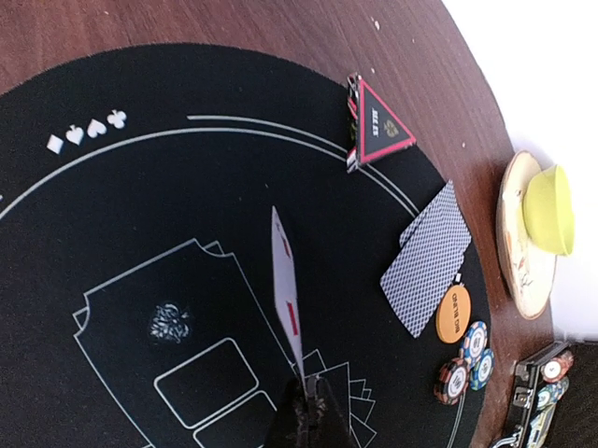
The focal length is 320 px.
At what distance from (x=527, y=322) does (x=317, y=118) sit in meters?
0.383

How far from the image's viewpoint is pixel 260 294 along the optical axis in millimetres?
156

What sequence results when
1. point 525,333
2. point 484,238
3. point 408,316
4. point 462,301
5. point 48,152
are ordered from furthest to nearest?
point 525,333 → point 484,238 → point 462,301 → point 408,316 → point 48,152

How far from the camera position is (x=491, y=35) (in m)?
0.298

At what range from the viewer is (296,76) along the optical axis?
179 mm

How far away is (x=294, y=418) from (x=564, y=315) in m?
0.565

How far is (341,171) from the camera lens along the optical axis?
0.189 m

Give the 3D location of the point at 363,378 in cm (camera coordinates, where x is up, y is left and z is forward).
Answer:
(-10.0, -3.8, 18.4)

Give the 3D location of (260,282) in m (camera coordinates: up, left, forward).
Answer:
(-0.030, 0.022, 0.156)

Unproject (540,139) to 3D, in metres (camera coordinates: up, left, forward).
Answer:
(0.106, -0.306, 0.321)

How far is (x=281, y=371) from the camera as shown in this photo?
156 millimetres

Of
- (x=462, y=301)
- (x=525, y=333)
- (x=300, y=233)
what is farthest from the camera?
(x=525, y=333)

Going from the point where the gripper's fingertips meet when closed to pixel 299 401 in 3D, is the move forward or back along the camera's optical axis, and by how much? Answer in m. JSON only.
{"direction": "back", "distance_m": 0.017}

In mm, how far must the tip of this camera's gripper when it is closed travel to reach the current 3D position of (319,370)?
82

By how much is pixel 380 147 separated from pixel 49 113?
7.39 inches

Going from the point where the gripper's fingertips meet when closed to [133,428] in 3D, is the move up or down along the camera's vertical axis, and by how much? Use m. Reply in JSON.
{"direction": "down", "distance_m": 0.044}

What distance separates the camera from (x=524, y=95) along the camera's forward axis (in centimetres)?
30.9

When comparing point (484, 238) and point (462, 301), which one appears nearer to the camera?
point (462, 301)

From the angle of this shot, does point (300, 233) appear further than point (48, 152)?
Yes

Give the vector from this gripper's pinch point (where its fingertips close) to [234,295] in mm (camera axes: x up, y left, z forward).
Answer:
(19, 35, 57)

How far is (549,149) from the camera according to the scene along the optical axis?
31.7 centimetres

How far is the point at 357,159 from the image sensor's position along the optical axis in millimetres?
184

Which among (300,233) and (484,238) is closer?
(300,233)

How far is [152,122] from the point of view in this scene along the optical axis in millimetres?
135

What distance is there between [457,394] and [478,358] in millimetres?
50

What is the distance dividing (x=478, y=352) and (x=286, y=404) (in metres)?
0.251

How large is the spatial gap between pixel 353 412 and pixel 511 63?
40.8 centimetres
